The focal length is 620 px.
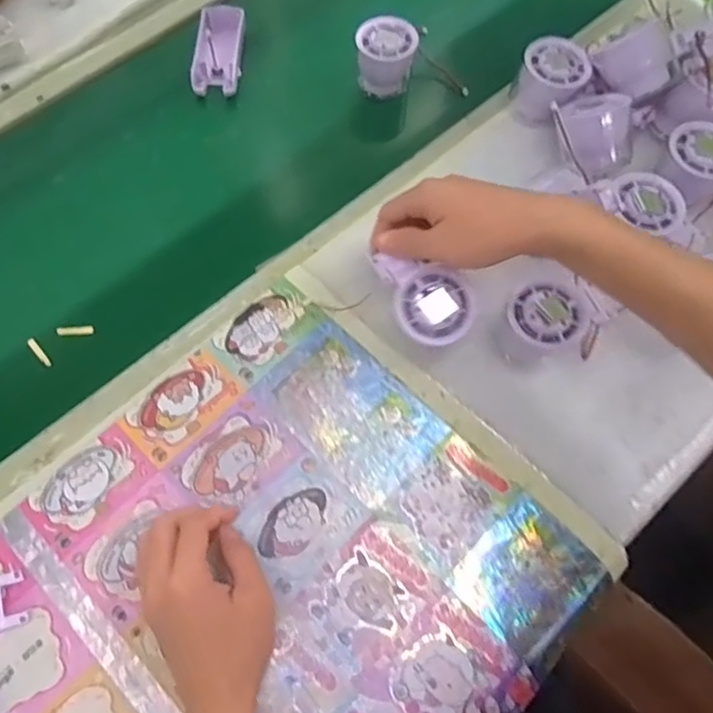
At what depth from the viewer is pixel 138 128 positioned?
58.1cm

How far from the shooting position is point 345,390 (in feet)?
1.611

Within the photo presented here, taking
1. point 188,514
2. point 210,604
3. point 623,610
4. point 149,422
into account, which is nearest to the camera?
point 210,604

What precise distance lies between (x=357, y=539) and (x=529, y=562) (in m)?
0.121

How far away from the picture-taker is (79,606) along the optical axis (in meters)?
0.410

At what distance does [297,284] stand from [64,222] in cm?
23.6

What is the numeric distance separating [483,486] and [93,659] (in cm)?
29.8

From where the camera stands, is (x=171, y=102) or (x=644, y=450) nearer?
(x=644, y=450)

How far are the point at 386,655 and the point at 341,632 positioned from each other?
32 mm

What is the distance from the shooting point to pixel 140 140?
57.8cm

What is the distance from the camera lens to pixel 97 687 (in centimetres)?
39.5

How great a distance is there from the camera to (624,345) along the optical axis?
0.529 metres

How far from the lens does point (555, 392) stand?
0.511 meters

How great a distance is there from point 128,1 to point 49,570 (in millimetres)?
607

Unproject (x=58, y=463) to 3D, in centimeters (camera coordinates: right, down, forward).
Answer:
(-22.5, 8.1, 44.4)

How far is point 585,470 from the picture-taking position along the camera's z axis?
1.615 ft

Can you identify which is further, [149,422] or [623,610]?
[623,610]

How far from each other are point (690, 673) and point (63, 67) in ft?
2.915

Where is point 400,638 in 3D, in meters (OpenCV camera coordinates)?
(0.027, 0.190, 0.430)

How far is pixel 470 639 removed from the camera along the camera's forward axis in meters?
0.434

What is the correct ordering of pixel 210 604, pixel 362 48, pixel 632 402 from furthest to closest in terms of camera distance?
pixel 362 48 → pixel 632 402 → pixel 210 604

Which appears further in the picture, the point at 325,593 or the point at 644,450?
the point at 644,450

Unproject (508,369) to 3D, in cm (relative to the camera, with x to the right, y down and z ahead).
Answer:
(11.7, 1.0, 51.2)
